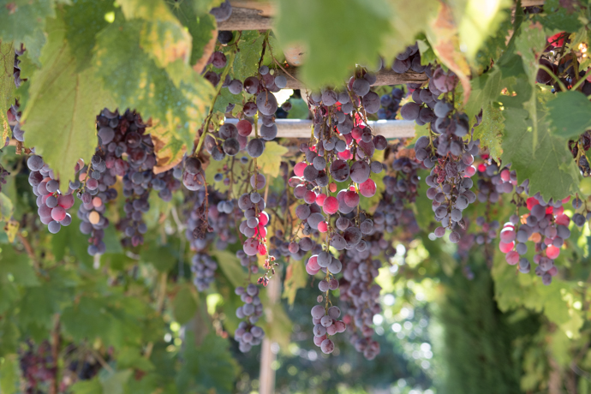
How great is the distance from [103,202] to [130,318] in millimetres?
1087

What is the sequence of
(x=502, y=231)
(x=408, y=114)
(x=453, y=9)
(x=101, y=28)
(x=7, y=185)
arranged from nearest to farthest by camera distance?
(x=453, y=9) < (x=101, y=28) < (x=408, y=114) < (x=502, y=231) < (x=7, y=185)

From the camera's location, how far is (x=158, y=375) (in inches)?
80.9

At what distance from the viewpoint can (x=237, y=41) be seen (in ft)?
2.32

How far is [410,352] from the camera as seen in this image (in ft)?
25.4

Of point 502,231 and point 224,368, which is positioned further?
point 224,368

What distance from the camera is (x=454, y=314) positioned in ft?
14.1

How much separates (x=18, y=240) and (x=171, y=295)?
80 cm

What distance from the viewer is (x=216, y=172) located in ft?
3.75

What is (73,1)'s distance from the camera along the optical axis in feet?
1.93

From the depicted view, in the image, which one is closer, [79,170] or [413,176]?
[79,170]

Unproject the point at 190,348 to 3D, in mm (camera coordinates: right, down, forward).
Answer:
(-519, 748, 2287)

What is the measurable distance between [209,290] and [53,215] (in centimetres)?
174

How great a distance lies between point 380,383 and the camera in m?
8.73

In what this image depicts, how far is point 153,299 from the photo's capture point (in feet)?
9.27

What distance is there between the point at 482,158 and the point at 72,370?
9.52 ft

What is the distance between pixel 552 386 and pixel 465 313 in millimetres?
1161

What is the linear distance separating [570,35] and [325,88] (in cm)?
40

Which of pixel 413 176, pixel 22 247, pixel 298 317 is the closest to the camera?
pixel 413 176

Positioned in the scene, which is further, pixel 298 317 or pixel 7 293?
pixel 298 317

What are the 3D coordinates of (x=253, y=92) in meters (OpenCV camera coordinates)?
(-0.06, -0.16, 0.72)

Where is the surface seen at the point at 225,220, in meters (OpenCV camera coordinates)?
(-0.22, 0.08, 1.48)

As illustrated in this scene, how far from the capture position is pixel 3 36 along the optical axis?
21.8 inches
